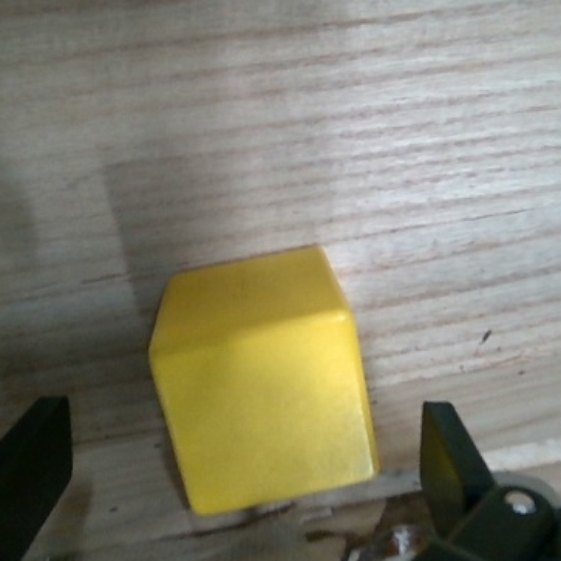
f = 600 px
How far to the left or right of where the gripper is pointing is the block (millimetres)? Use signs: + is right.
2
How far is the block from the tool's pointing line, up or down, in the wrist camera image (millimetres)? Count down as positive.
-29
